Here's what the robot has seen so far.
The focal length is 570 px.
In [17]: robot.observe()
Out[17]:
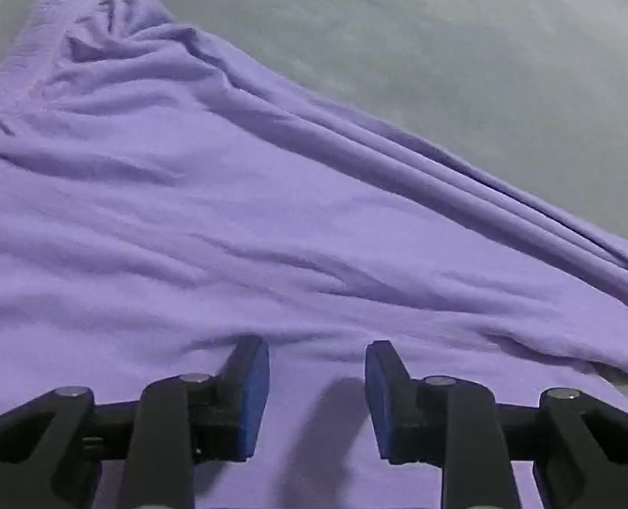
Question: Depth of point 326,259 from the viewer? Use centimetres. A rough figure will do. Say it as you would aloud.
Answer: nineteen centimetres

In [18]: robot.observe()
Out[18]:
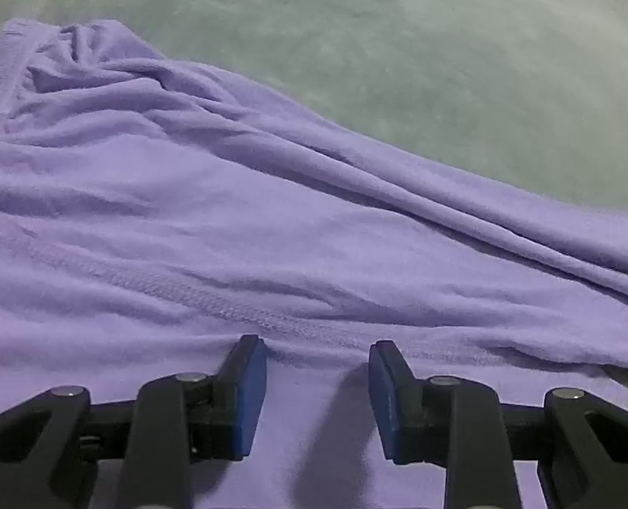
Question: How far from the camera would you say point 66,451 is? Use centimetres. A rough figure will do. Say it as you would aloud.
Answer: eight centimetres

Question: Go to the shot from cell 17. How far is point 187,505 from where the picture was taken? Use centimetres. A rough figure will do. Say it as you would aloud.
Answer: seven centimetres

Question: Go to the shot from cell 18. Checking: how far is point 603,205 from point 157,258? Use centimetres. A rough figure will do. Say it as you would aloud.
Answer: twenty-four centimetres

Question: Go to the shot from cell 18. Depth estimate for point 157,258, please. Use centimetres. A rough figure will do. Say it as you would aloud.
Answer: seventeen centimetres

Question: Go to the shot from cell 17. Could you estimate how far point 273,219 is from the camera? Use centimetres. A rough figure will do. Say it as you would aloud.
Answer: twenty centimetres

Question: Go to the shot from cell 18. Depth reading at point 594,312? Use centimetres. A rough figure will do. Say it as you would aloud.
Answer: twenty-two centimetres

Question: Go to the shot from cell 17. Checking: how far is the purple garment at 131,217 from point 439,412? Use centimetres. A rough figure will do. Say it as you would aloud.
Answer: twelve centimetres

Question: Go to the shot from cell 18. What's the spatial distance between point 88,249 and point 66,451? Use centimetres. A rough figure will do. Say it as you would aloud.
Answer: nine centimetres

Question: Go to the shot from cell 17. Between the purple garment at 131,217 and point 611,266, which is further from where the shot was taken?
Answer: point 611,266

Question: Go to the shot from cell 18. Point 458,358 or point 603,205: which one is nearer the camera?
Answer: point 458,358

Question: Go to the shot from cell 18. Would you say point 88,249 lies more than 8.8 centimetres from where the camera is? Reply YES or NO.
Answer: YES

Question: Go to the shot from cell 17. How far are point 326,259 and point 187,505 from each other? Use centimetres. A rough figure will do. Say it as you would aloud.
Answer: thirteen centimetres

